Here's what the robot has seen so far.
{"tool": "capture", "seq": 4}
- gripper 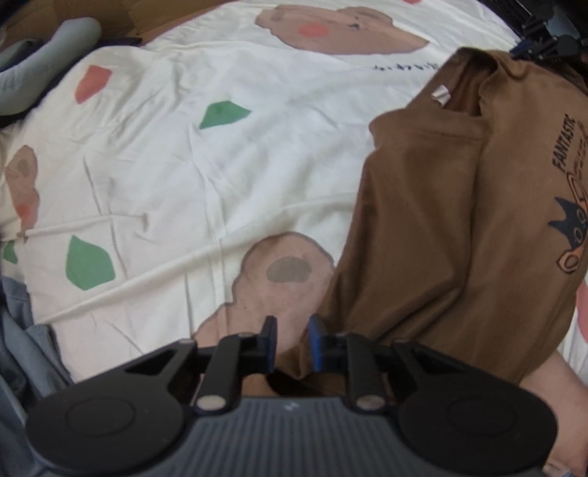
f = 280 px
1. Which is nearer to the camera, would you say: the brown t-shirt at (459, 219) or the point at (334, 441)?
The point at (334, 441).
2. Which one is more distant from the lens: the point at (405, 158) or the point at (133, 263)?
The point at (133, 263).
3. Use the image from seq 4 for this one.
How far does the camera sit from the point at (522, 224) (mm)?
~133 millimetres.
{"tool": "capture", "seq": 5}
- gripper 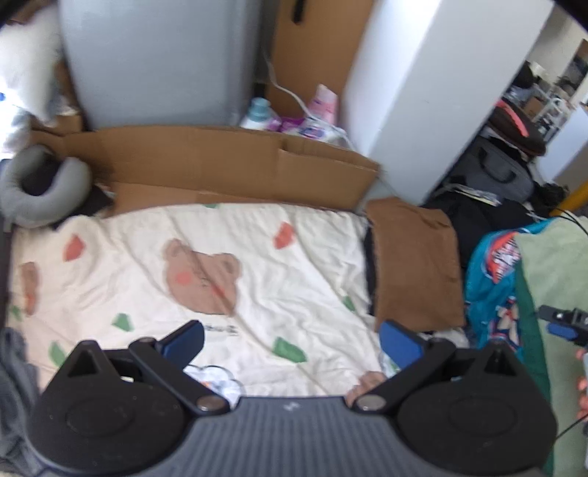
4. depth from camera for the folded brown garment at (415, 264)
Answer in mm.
~563 millimetres.
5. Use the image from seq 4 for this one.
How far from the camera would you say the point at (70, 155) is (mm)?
~224 millimetres.
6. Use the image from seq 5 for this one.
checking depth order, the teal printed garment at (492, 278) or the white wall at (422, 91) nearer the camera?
The white wall.
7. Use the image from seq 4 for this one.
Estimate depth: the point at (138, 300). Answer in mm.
~186 millimetres.
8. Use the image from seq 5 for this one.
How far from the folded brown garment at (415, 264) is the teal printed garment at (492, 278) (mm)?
~225 millimetres.
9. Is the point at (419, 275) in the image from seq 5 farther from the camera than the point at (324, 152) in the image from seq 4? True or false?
True.
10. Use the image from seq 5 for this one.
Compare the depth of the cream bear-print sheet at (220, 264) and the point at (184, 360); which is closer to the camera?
The point at (184, 360).
